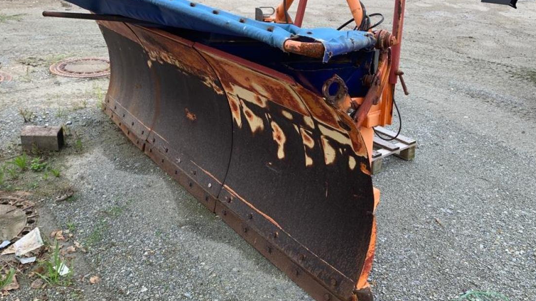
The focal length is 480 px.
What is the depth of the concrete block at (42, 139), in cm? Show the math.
Endpoints: (20, 139), (64, 139)
True size ~ 35.3 cm
Size in pixels = 64 - 20 = 44 px
Depth = focal length * true size / size in pixels = 480 * 35.3 / 44 = 385.1 cm
